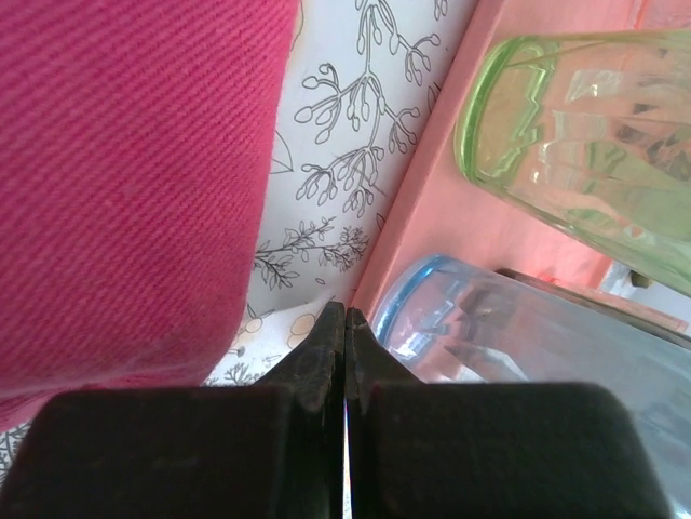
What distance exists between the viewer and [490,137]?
0.502 feet

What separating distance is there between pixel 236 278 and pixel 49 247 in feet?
0.112

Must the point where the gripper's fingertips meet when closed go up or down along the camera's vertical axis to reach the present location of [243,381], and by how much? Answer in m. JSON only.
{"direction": "down", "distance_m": 0.023}

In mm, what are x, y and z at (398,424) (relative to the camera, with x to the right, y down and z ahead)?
(4, 13, 33)

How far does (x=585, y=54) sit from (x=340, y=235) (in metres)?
0.096

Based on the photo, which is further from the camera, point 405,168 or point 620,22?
point 620,22

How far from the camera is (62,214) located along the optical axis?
2.01 inches

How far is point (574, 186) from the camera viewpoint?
13.5 centimetres

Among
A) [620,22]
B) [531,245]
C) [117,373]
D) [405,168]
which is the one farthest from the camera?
[531,245]

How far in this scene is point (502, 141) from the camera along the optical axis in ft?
0.491

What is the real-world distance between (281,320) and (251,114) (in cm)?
8.7

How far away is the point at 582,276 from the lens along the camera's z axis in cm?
39.9

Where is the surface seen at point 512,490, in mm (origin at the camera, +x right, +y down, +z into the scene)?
(12, 16, 29)

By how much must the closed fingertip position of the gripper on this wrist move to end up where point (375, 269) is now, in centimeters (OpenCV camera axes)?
(1.1, -1.5, 1.0)

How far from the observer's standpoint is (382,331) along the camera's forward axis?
0.179 metres

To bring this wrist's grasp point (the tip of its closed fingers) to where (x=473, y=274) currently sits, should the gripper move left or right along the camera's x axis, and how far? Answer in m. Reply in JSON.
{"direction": "right", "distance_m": 0.053}

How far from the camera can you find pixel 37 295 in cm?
5.2

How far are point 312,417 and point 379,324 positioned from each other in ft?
0.444

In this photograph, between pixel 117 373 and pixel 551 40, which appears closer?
pixel 117 373

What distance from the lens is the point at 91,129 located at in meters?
0.052

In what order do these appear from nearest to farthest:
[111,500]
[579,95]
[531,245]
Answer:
[111,500] < [579,95] < [531,245]

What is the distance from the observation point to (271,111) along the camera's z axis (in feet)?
0.256

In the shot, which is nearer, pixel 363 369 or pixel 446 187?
pixel 363 369

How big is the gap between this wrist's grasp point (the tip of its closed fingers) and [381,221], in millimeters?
38

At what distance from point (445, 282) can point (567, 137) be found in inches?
2.81

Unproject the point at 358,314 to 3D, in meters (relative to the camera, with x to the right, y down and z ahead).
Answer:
(0.005, 0.017, 0.131)

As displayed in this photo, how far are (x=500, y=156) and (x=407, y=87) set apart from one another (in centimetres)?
4.3
